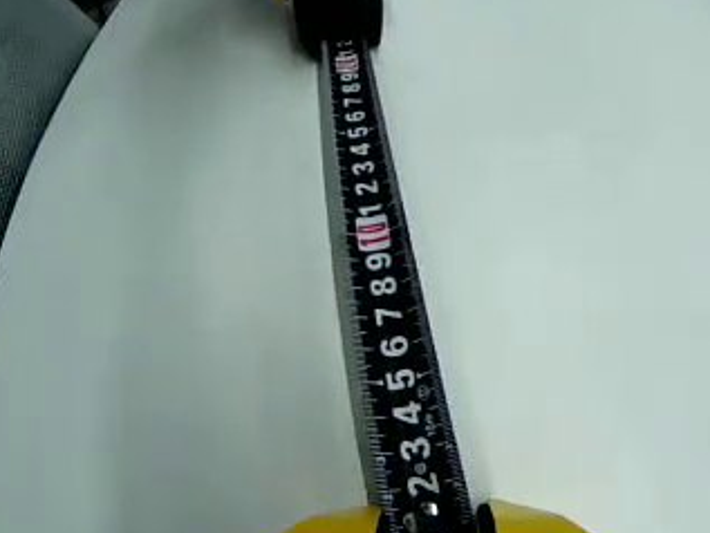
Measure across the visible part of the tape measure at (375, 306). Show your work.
Real span ≈ 2.6 cm
Endpoints: (340, 315), (421, 296)
Apparent span = sqrt((421 - 340)^2 + (315 - 296)^2) = 83 px
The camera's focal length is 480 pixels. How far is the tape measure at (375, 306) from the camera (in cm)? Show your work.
Distance from the camera = focal length * real span / apparent span = 480 * 2.6 / 83 = 15.0 cm
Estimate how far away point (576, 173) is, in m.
0.180
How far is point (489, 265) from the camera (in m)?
0.162
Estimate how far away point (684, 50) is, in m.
0.224
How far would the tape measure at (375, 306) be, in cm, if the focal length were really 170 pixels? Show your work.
Distance from the camera = focal length * real span / apparent span = 170 * 2.6 / 83 = 5.3 cm
